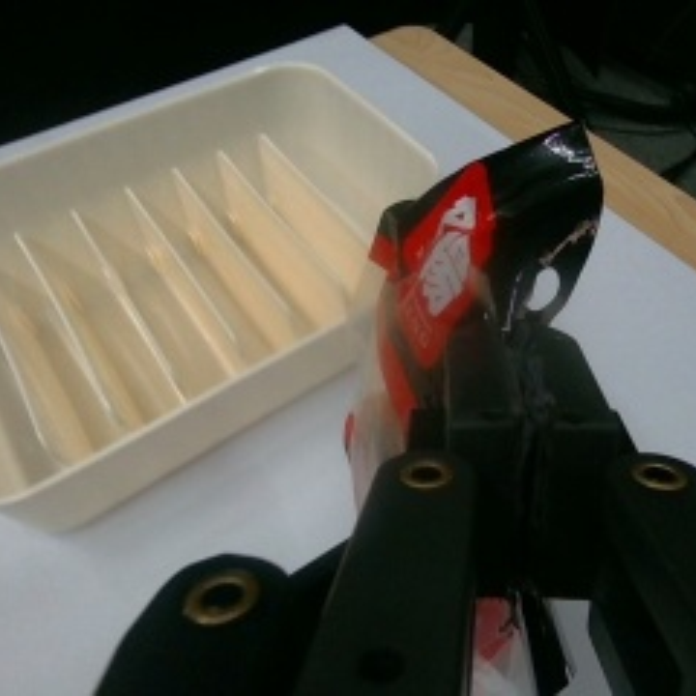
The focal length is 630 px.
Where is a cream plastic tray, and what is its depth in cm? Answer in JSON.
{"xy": [97, 300], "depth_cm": 34.3}
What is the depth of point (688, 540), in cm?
6.2
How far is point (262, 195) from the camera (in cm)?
37.0
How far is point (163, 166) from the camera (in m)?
0.33
